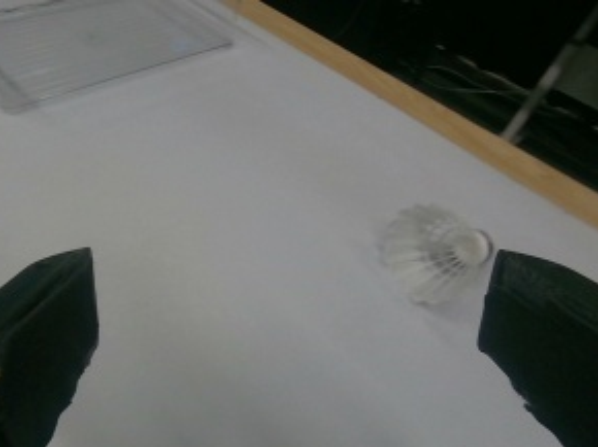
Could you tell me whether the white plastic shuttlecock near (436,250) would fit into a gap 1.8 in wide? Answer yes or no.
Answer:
no
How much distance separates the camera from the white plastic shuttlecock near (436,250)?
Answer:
319 mm
